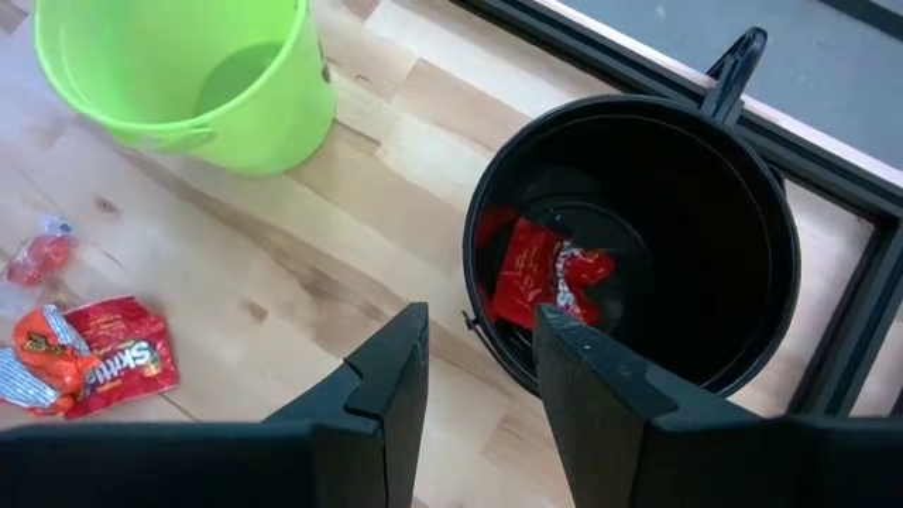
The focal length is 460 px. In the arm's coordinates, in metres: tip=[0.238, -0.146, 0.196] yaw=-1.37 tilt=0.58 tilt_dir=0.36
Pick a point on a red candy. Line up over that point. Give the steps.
Red candy: pixel (543, 275)
Where the gripper would land: (495, 338)
Offset right in the image ≈ 0.031 m
Offset up in the image ≈ 0.042 m
Image right, in the arm's axes = (cos(yaw), sin(yaw)) = (cos(-1.37), sin(-1.37)) = (0.199, -0.980)
Image up, in the arm's axes = (-sin(yaw), cos(yaw)) = (0.980, 0.199)
Move = offset right * image right + offset up * image up = 0.031 * (0.199, -0.980) + 0.042 * (0.980, 0.199) = (0.047, -0.022) m
Target = tip + move = (0.238, -0.146) + (0.047, -0.022) = (0.285, -0.168) m
Distance to move = sqrt(0.047^2 + (-0.022)^2) = 0.052 m
Lined up to begin with (within 0.02 m)? 0.052 >= 0.02, so no
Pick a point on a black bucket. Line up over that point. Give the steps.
Black bucket: pixel (642, 242)
Where the gripper would land: (495, 338)
Offset right in the image ≈ 0.100 m
Offset up in the image ≈ 0.067 m
Image right, in the arm's axes = (cos(yaw), sin(yaw)) = (cos(-1.37), sin(-1.37)) = (0.199, -0.980)
Image up, in the arm's axes = (-sin(yaw), cos(yaw)) = (0.980, 0.199)
Move = offset right * image right + offset up * image up = 0.100 * (0.199, -0.980) + 0.067 * (0.980, 0.199) = (0.086, -0.085) m
Target = tip + move = (0.238, -0.146) + (0.086, -0.085) = (0.324, -0.231) m
Distance to move = sqrt(0.086^2 + (-0.085)^2) = 0.121 m
Lined up to begin with (within 0.02 m)? 0.121 >= 0.02, so no
